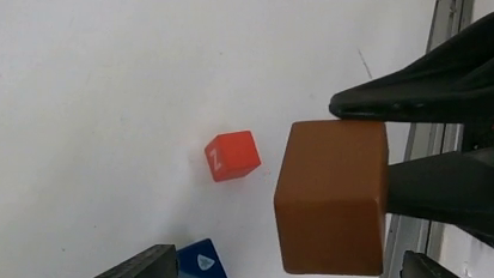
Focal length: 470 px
**Should the red cube at <231, 155> go down or up in the frame in order to reach the brown block at <330, 198>?
Options: up | down**
down

**To get to the red cube at <231, 155> in this view, which way must the brown block at <330, 198> slide, left or right?
Options: left | right**
left

**So to get the brown block at <330, 198> to the red cube at <231, 155>, are we moving it closer to the camera or farther from the camera?
Options: closer | farther**
farther

